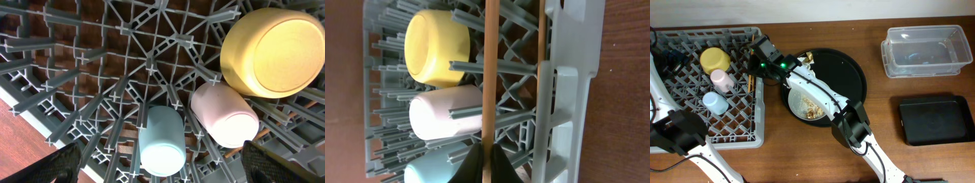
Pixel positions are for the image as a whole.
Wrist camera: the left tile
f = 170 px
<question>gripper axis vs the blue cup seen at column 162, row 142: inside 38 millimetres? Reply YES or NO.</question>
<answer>NO</answer>
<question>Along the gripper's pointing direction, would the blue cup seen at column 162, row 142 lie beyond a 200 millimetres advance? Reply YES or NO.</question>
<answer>NO</answer>
